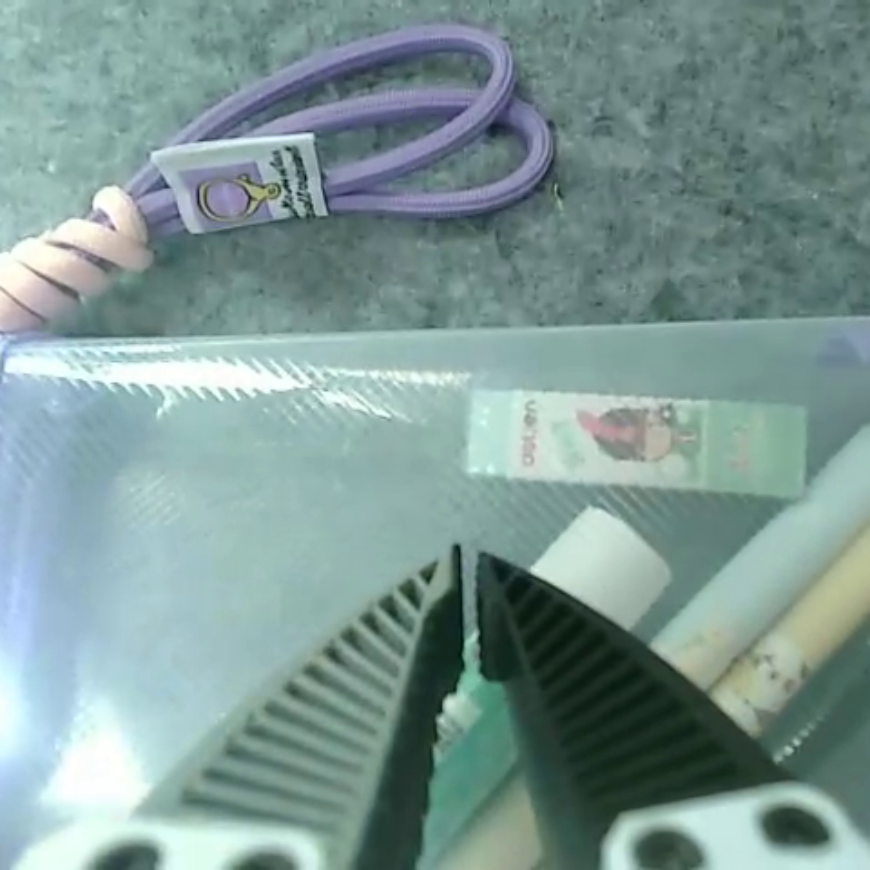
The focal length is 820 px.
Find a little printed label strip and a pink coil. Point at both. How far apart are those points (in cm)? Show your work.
Little printed label strip: at (635, 441), depth ≈ 16.0 cm
Pink coil: at (42, 272), depth ≈ 15.2 cm
Gap in the image plane ≈ 11.5 cm
Depth gap = 16.0 - 15.2 = 0.8 cm
Distance = √(gap in the image plane² + depth gap²) = √(11.5² + 0.8²) = 11.5 cm
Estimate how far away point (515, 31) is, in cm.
18.9
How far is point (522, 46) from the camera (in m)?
0.188
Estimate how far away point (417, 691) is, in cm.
10.2
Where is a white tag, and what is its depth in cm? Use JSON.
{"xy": [243, 182], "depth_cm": 16.8}
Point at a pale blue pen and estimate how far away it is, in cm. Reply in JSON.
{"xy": [821, 526], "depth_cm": 14.5}
